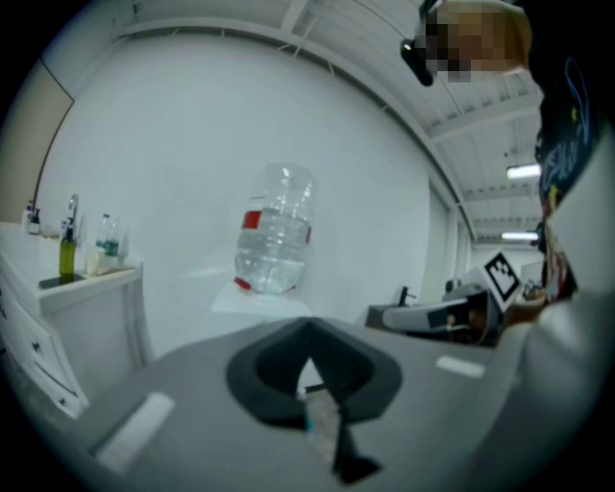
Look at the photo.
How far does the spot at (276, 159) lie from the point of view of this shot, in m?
0.719 m
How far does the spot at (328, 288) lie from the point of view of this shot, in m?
0.869 m
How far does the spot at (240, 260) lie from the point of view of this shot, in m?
0.433 m
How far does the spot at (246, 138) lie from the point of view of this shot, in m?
0.645 m
